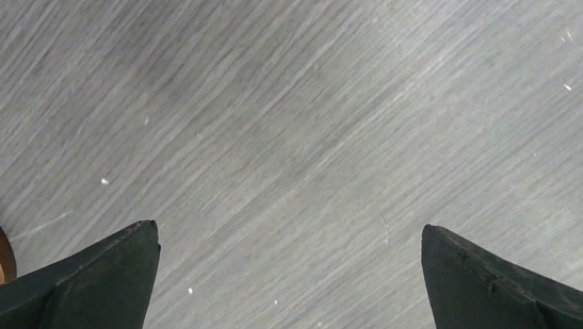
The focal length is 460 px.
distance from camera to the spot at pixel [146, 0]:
18 cm
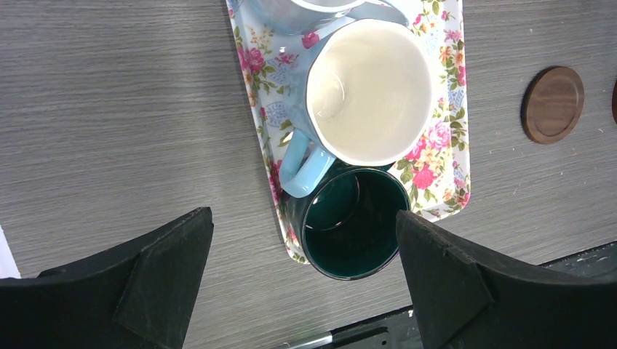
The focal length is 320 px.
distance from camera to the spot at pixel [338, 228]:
29 cm
